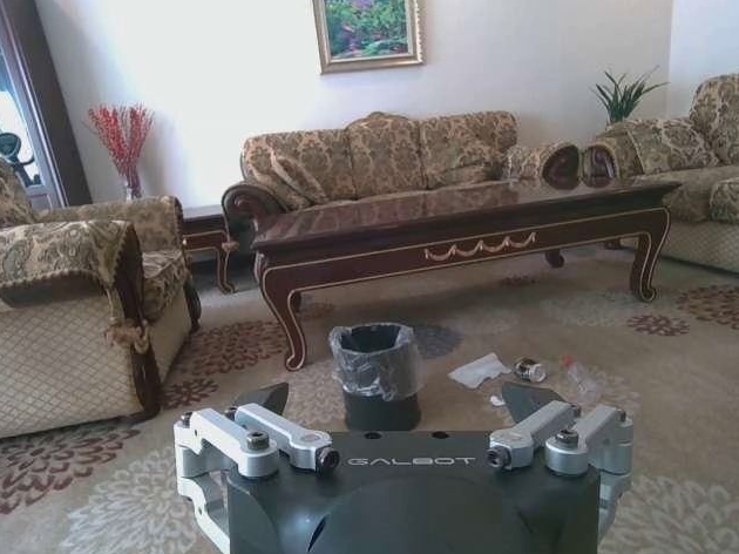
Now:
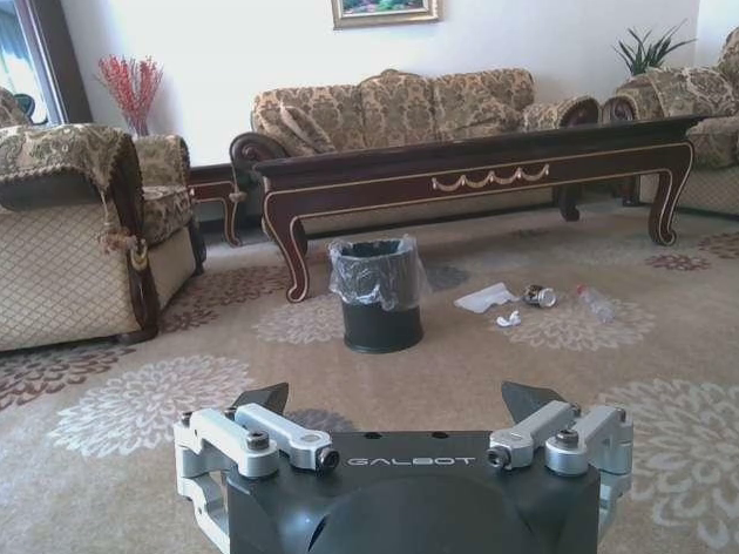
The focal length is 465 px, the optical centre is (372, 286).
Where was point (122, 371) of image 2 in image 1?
[128, 460]
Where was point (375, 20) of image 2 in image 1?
[362, 65]
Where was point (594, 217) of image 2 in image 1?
[577, 263]
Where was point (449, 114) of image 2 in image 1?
[436, 156]
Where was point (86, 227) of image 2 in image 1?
[89, 315]
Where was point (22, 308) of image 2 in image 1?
[26, 396]
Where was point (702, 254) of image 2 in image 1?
[680, 314]
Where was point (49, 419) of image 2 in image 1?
[61, 524]
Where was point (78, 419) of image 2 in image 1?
[89, 524]
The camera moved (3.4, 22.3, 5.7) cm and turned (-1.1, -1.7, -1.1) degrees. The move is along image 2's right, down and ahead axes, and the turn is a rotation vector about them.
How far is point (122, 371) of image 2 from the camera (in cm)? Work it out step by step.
Match in image 1: (128, 460)
Lens distortion: small
Without the rotation = (128, 460) rotated by (1.1, 1.7, 1.1) degrees = (144, 443)
Parallax in y = 443 - 371 = 72 px
Pixels from centre = 443 - 286 = 157 px
Depth = (focal length * move down - pixels from centre * move ahead) / parallax = (465 * 22.3 - 157 * 5.7) / 72 = (10369.5 - 894.9) / 72 = 9474.6 / 72 = 131.6 cm
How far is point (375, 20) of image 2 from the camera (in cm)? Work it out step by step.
Match in image 1: (362, 65)
Lens distortion: small
Without the rotation = (362, 65) rotated by (1.1, 1.7, 1.1) degrees = (380, 54)
Parallax in y = 54 - 20 = 34 px
Pixels from centre = 54 - 286 = -232 px
Depth = (focal length * move down - pixels from centre * move ahead) / parallax = (465 * 22.3 - (-232) * 5.7) / 34 = (10369.5 - (-1322.4)) / 34 = 11691.9 / 34 = 343.9 cm
